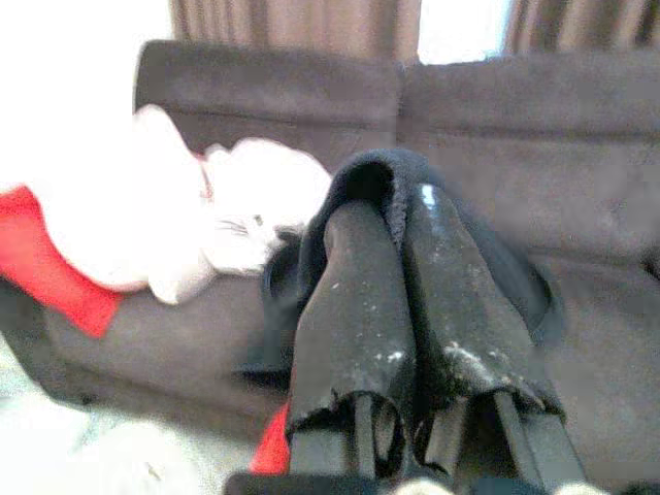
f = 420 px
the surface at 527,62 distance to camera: 107.4 centimeters
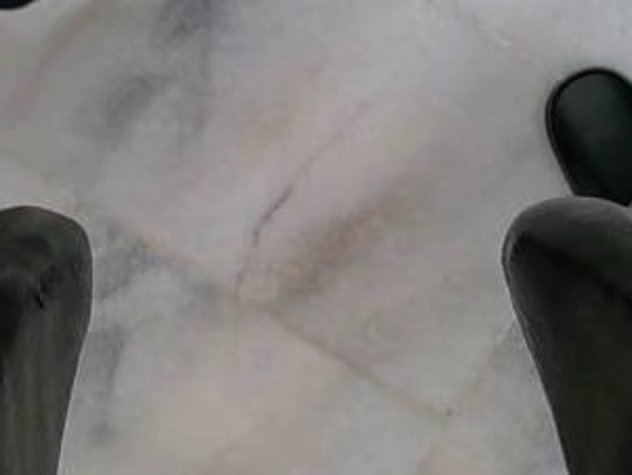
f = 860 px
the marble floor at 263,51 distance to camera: 68.9 centimeters
